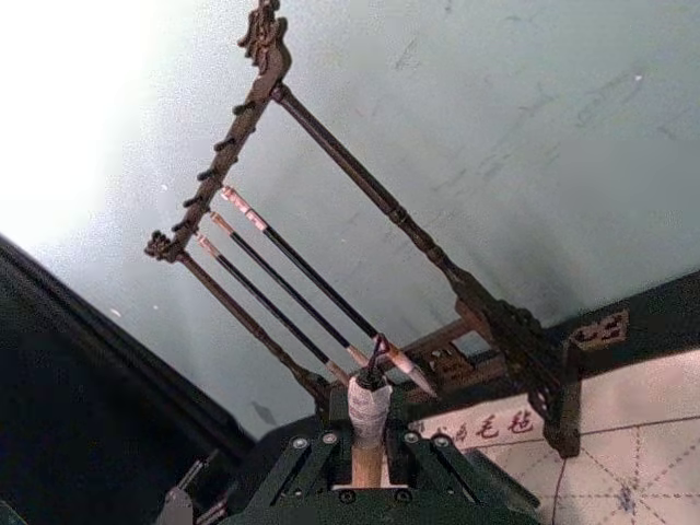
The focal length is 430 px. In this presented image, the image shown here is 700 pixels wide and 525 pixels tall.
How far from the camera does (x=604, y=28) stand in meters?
0.285

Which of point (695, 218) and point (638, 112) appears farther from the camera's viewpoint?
point (695, 218)

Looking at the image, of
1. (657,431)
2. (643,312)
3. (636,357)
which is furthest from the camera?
(643,312)

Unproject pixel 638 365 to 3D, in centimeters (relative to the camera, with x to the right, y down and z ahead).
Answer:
(21.3, 7.5, 31.2)

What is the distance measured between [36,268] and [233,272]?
0.864 metres

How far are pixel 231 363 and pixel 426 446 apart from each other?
790mm

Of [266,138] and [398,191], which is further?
[266,138]

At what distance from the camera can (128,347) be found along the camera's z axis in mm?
1025

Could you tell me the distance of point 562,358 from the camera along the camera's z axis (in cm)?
34.8

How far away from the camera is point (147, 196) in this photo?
2.175 feet

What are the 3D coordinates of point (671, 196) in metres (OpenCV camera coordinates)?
(0.246, -0.051, 0.324)

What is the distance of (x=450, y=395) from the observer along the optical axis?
1.597 feet

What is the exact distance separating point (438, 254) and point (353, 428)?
18.5 cm

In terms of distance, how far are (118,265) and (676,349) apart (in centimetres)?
87.6

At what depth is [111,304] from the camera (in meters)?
0.985

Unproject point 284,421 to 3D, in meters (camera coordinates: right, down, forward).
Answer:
(-0.135, 0.342, 0.927)

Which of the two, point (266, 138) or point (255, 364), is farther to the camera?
point (255, 364)

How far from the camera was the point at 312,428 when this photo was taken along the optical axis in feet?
2.533

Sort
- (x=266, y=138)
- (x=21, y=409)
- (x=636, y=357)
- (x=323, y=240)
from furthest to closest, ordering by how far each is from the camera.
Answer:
1. (x=21, y=409)
2. (x=323, y=240)
3. (x=266, y=138)
4. (x=636, y=357)

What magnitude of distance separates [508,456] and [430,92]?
1.007ft

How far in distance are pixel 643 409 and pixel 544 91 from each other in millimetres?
236

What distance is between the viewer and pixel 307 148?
462 millimetres

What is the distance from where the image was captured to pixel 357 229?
49.7 centimetres
